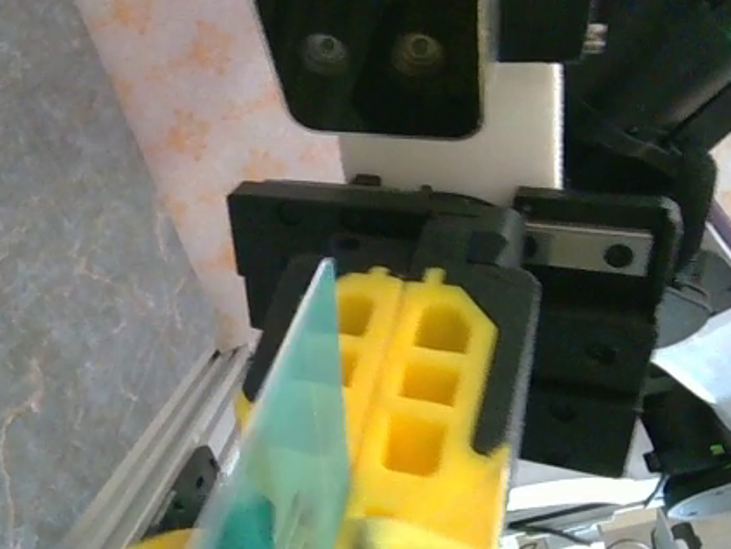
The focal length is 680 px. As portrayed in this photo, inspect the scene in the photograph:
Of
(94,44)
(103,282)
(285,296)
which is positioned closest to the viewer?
(285,296)

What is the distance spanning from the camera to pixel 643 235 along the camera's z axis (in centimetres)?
15.6

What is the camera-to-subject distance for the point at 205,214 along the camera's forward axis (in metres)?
0.762

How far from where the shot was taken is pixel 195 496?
53.9 cm

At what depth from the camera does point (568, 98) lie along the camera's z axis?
8.18 inches

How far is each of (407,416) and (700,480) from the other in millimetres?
372

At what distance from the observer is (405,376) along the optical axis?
128 mm

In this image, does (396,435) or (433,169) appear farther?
(433,169)

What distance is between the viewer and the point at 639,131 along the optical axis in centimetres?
21.4

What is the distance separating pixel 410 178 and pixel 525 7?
0.188ft

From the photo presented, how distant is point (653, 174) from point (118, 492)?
38.9 centimetres

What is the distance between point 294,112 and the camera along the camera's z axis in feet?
0.475

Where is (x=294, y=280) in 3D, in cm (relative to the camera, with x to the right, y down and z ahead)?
(-1.5, 0.1, 14.5)

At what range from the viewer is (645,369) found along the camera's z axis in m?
0.165

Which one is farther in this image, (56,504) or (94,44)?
(94,44)

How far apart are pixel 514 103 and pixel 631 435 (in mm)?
84

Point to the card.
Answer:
(290, 457)

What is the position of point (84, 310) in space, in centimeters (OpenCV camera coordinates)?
(-20.9, 2.6, 48.6)
